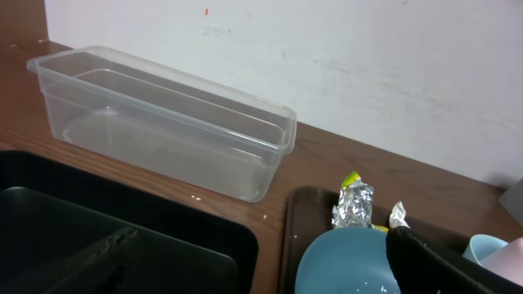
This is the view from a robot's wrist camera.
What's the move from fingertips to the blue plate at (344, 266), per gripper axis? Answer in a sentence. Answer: Shift 0.087m to the right, 0.168m down and 0.129m forward.
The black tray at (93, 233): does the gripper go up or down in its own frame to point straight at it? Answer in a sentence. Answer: In the tool frame, pointing straight at the black tray at (93, 233) requires the gripper to move down.
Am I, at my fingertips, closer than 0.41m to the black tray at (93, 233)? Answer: Yes.
